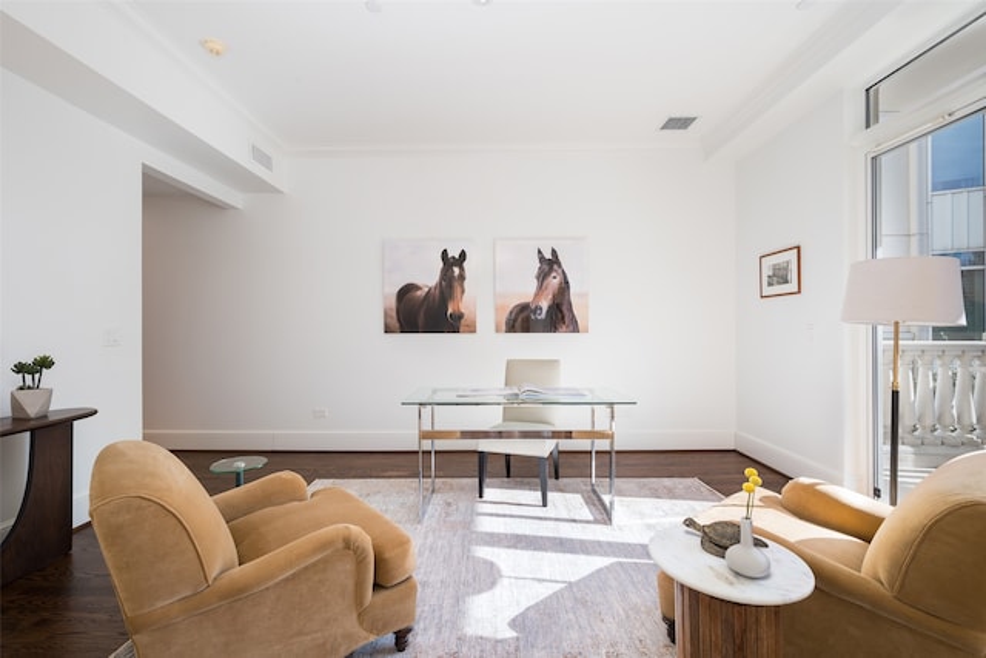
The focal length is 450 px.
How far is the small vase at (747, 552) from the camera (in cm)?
130.4
